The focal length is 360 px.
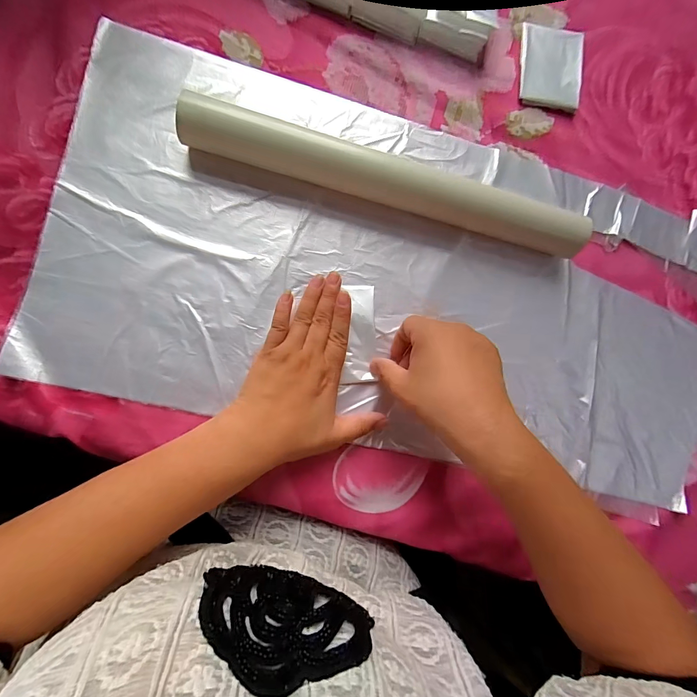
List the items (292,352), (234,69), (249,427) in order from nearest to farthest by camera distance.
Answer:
(249,427), (292,352), (234,69)

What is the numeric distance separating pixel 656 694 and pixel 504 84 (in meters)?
0.479

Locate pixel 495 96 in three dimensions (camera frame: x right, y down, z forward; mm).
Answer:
(145, -249, 359)

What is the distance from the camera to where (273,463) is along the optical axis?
0.264m

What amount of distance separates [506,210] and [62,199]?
1.224ft

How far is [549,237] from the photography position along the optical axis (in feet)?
1.070

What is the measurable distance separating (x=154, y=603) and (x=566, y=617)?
257 millimetres

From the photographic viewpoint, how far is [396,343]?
0.313m

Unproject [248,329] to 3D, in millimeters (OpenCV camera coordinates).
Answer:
(-85, -16, 309)

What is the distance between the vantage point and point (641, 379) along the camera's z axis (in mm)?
352

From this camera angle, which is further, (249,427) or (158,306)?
(158,306)

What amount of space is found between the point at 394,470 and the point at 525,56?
16.70 inches

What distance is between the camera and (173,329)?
30.0 centimetres

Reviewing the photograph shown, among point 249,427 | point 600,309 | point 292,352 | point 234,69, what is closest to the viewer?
point 249,427

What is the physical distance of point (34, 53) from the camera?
0.956 feet

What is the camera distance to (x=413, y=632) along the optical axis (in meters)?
0.248

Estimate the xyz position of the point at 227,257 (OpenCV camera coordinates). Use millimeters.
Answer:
(-103, -77, 309)

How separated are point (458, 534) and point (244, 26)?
19.27 inches

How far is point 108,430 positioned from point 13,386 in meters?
0.079

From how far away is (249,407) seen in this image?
264 millimetres

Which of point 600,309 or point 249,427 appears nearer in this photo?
point 249,427

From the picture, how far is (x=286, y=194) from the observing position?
320mm

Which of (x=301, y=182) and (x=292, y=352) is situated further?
(x=301, y=182)
